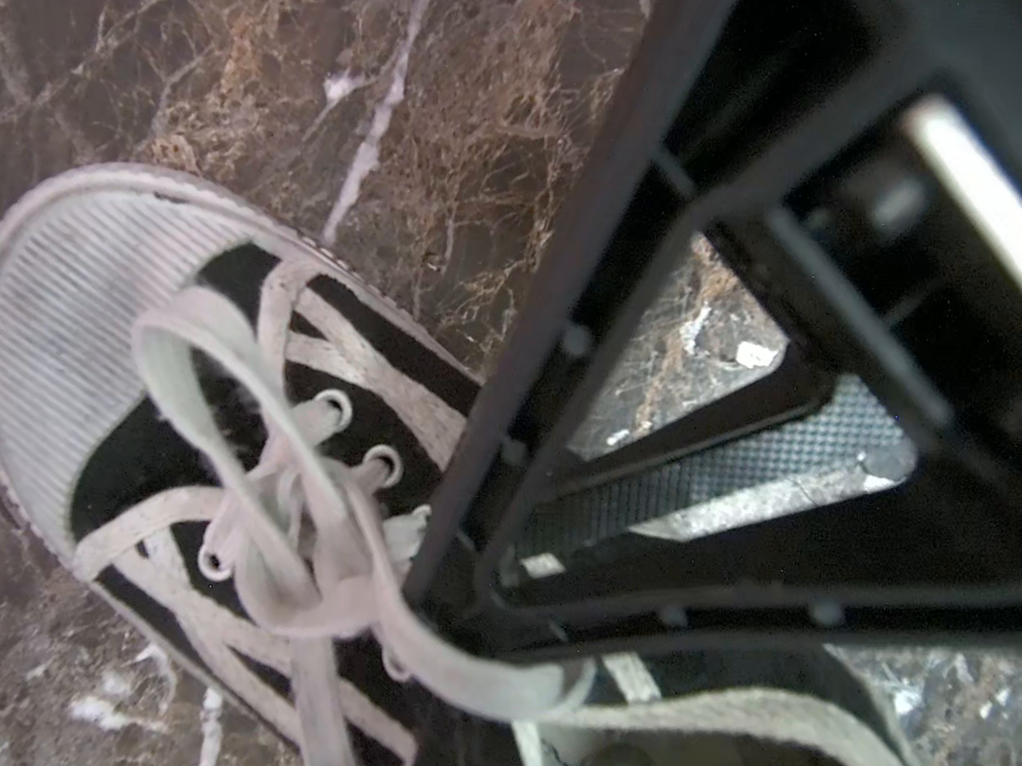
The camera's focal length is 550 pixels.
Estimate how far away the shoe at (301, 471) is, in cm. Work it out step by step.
Physical span ≈ 9.3 cm
Edge pixels: (99, 594), (466, 371)
Span in pixels = √((466 - 99)² + (594 - 371)²) = 429 px
Depth = focal length × physical span / span in pixels = 550 × 9.3 / 429 = 11.9 cm
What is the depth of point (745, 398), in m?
0.089
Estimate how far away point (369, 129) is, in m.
0.153
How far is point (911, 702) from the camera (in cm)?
16.7
